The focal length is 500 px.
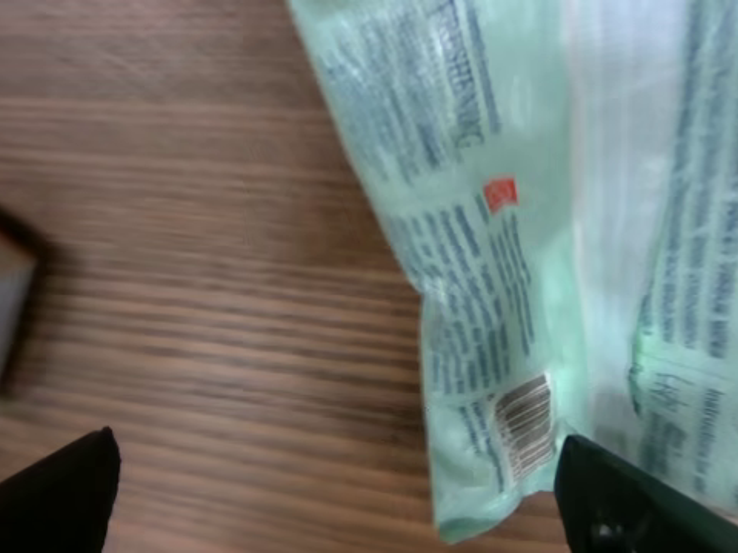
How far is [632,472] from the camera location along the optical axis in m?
0.078

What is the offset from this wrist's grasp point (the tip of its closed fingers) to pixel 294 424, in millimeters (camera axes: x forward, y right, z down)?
(45, -15, 7)

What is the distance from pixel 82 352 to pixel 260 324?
0.061m

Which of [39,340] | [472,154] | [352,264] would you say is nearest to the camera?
[472,154]

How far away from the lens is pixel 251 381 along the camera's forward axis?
0.136 metres

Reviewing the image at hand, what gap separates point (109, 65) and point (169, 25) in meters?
0.018

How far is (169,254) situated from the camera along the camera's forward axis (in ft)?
0.414

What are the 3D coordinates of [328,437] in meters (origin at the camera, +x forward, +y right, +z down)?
(0.139, -0.012, 0.045)

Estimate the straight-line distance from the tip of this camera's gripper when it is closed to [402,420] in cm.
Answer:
4.0

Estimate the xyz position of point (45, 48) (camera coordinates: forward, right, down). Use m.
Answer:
(0.111, -0.076, -0.054)

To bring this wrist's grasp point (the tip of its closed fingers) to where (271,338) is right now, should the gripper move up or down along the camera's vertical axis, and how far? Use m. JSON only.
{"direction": "up", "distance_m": 0.018}

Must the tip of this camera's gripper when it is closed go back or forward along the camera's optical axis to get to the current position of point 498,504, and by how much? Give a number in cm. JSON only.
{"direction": "forward", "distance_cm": 2.1}

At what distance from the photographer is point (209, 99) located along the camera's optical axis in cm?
10.9

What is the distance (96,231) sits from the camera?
0.128m

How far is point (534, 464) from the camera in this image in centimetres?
11.6

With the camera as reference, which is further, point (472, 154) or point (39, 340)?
point (39, 340)

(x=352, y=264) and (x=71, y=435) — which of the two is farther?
(x=71, y=435)

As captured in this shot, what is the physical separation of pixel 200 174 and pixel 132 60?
2.9 centimetres

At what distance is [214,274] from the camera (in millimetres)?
126

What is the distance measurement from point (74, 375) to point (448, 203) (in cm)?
12.7

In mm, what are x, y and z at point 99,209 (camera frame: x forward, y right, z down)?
(125, -70, -17)

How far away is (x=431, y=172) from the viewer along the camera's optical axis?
92mm

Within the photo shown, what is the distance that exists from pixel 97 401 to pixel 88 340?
22mm

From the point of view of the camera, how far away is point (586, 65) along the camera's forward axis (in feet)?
0.306

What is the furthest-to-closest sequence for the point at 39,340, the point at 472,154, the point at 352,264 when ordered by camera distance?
the point at 39,340, the point at 352,264, the point at 472,154

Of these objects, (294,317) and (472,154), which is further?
(294,317)

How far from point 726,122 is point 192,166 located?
10.8 centimetres
